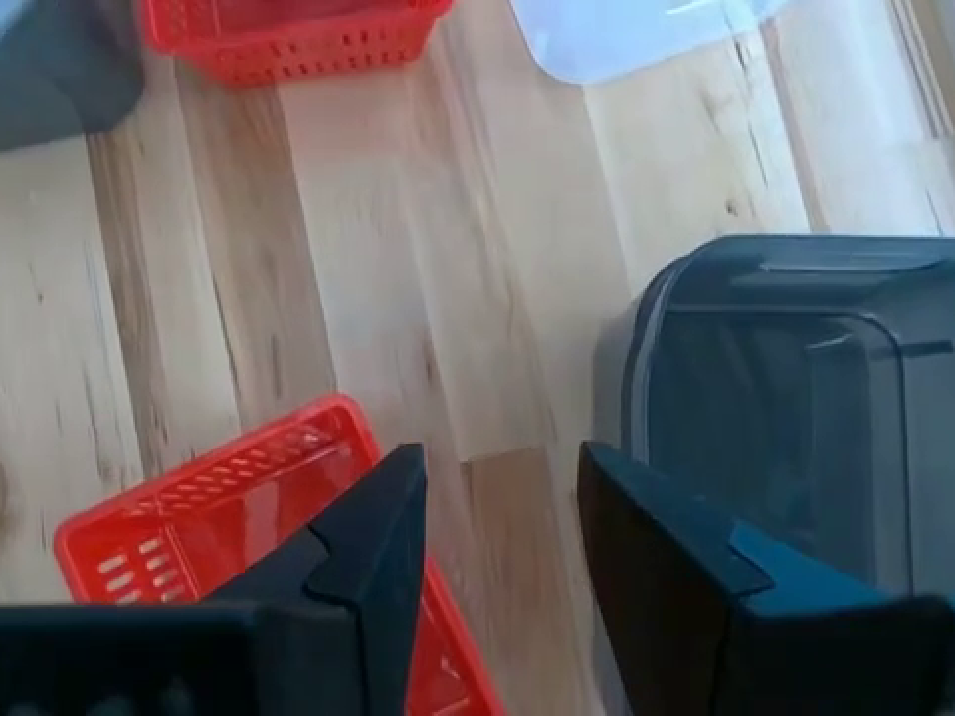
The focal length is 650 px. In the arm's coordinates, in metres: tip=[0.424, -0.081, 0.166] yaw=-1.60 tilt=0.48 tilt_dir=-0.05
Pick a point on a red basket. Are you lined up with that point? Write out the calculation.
Red basket: pixel (247, 536)
Going straight down, the gripper lands at: (463, 451)
Gap right in the image ≈ -0.091 m
Gap up in the image ≈ -0.036 m
Image right, in the arm's axes = (cos(yaw), sin(yaw)) = (cos(-1.60), sin(-1.60)) = (-0.029, -1.000)
Image up, in the arm's axes = (-sin(yaw), cos(yaw)) = (1.000, -0.029)
Move = gap right × image right + gap up × image up = -0.091 × (-0.029, -1.000) + (-0.036) × (1.000, -0.029) = (-0.033, 0.092) m
Goal = tip + move = (0.424, -0.081) + (-0.033, 0.092) = (0.391, 0.011) m
Length of the move = √((-0.033)² + 0.092²) = 0.098 m
Lined up (within 0.02 m)? 0.098 ≥ 0.02, so no
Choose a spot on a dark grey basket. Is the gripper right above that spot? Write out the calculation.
Dark grey basket: pixel (814, 400)
Going straight down, the gripper lands at: (463, 451)
Gap right in the image ≈ 0.156 m
Gap up in the image ≈ 0.024 m
Image right, in the arm's axes = (cos(yaw), sin(yaw)) = (cos(-1.60), sin(-1.60)) = (-0.029, -1.000)
Image up, in the arm's axes = (-sin(yaw), cos(yaw)) = (1.000, -0.029)
Move = gap right × image right + gap up × image up = 0.156 × (-0.029, -1.000) + 0.024 × (1.000, -0.029) = (0.019, -0.157) m
Goal = tip + move = (0.424, -0.081) + (0.019, -0.157) = (0.443, -0.238) m
Length of the move = √(0.019² + (-0.157)²) = 0.158 m
Lined up (within 0.02 m)? 0.158 ≥ 0.02, so no
